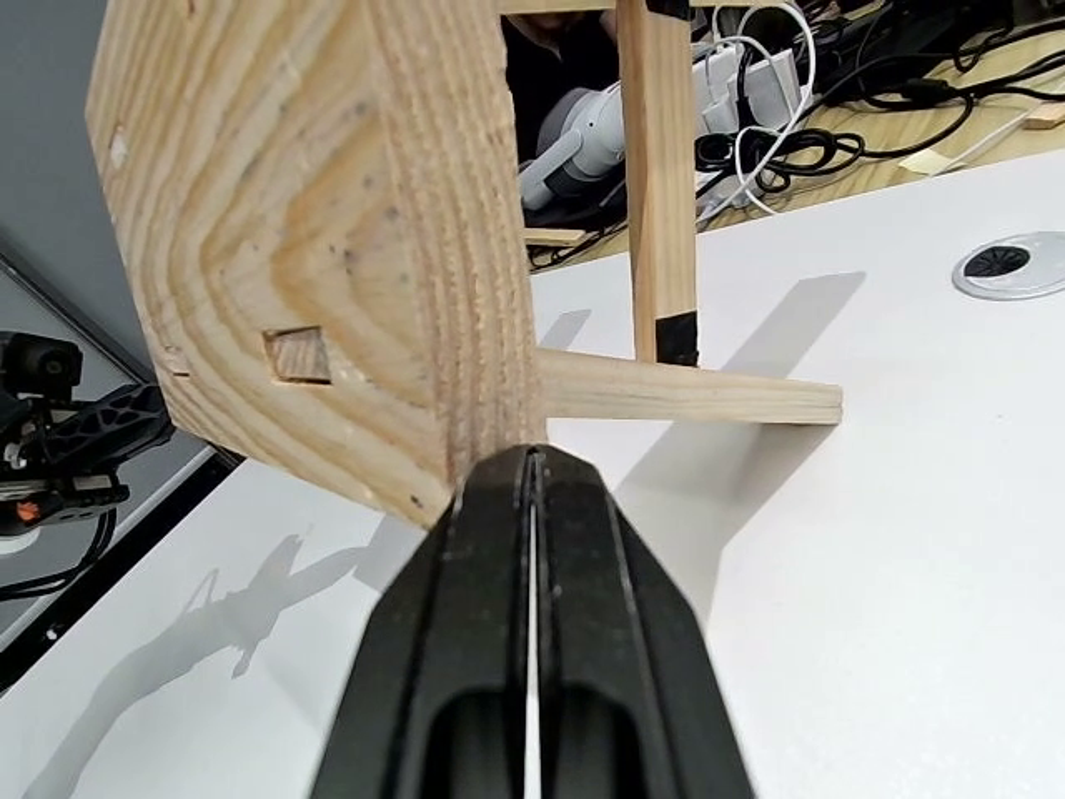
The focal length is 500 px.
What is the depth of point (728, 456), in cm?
26.1
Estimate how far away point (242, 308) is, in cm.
14.8
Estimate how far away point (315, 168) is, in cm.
10.2
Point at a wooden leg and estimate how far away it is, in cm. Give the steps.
Position in the image: (653, 37)
Edges: (628, 184), (693, 181)
Span in the image = √((693 − 628)² + (184 − 181)²) = 65 px
Physical span ≈ 2.3 cm
Depth = focal length × physical span ÷ span in the image = 500 × 2.3 ÷ 65 = 17.7 cm
